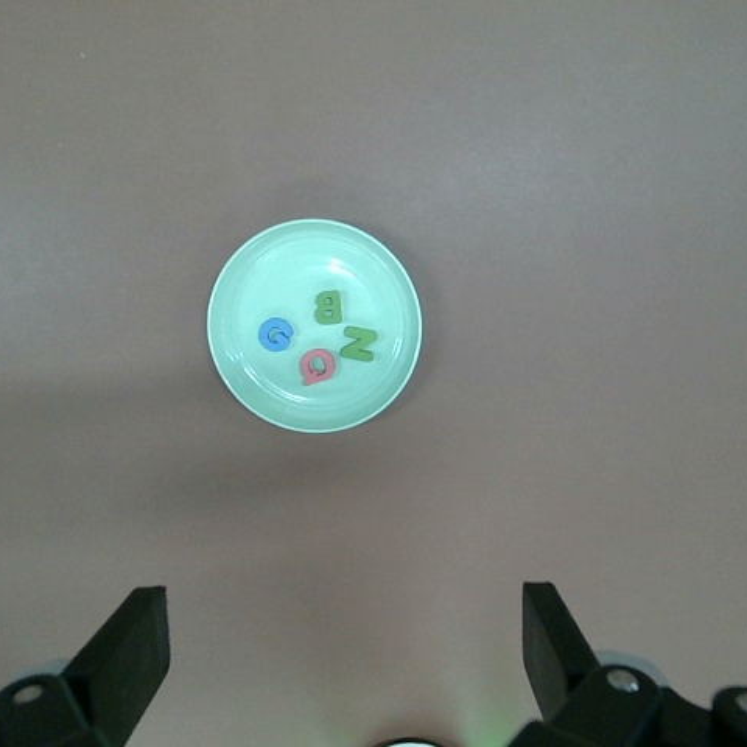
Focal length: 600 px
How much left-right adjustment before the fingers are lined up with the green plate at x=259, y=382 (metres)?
Left 0.106 m.
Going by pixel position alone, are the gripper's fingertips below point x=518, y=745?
No.
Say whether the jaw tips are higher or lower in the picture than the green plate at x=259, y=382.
Lower.
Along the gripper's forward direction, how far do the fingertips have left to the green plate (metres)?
Approx. 0.421 m.
